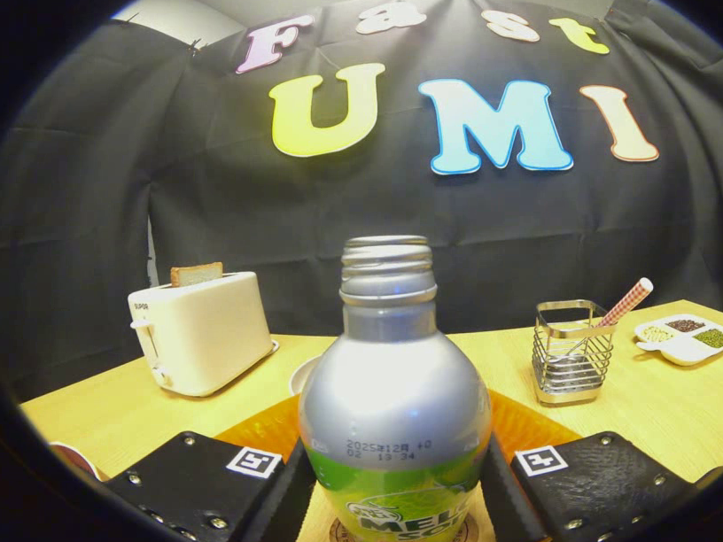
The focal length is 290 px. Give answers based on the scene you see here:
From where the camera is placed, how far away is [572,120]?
1.443ft

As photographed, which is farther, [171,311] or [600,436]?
[171,311]

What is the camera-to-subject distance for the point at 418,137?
0.54 metres

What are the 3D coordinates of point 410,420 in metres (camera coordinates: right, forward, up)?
(0.012, 0.067, -0.046)

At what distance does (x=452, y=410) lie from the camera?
0.07 m

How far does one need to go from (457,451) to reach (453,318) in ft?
1.66

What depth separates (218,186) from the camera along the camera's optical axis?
67.2 centimetres

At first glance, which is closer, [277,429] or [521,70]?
[277,429]

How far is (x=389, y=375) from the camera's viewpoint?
7.5 centimetres

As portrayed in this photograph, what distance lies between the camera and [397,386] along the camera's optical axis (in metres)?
0.07

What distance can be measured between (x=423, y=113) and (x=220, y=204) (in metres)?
0.55

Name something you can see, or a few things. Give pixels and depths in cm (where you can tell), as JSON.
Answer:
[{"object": "wire holder", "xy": [571, 352]}, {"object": "cream toaster", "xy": [201, 331], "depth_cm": 30.8}, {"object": "cup", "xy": [300, 375]}, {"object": "checked straw", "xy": [625, 304], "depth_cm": 16.1}, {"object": "bottle", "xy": [392, 402], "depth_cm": 7.0}, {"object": "orange mat", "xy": [524, 426], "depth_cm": 8.2}]

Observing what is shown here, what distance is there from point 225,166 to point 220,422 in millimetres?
683

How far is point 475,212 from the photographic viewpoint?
520 mm

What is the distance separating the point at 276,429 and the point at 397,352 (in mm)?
63

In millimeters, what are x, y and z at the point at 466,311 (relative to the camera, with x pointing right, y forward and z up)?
(204, 538, -91)

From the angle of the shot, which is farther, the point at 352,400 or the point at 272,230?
the point at 272,230

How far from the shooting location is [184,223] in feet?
2.34
